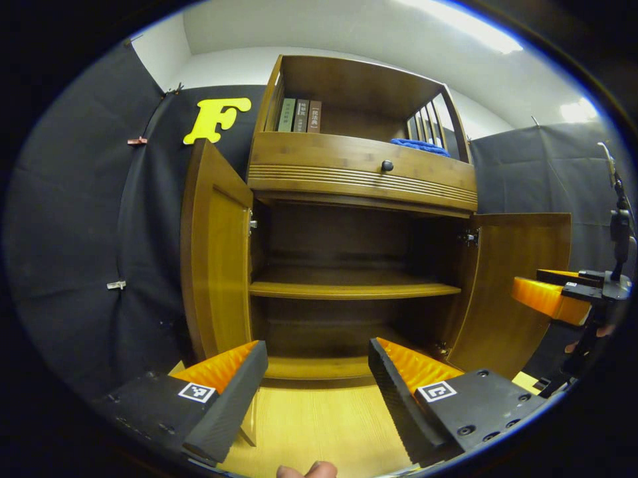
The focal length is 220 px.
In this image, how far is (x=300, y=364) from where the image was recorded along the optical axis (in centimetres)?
48.9

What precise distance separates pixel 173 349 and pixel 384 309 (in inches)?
37.37

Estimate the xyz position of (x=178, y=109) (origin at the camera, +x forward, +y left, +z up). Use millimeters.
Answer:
(649, 658, 702)

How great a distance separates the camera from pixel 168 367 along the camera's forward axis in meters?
0.634

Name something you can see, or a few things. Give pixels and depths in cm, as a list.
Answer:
- black knob [387, 166]: 37.8 cm
- blue cloth [421, 146]: 43.3 cm
- wooden shoe cabinet [358, 176]: 38.9 cm

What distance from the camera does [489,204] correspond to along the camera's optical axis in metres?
0.854

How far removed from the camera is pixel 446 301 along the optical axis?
19.83 inches

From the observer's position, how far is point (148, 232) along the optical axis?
651 millimetres

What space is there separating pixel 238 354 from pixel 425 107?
36.04 inches

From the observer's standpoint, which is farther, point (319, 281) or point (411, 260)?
point (411, 260)

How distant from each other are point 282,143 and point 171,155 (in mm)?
644

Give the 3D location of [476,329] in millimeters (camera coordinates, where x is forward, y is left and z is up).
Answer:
(366, -384, -247)

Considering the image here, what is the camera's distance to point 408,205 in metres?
0.413

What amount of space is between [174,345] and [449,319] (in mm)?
1075

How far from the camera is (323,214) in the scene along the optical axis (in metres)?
0.707

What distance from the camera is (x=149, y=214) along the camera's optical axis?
25.58 inches

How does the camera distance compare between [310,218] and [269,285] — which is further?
[310,218]
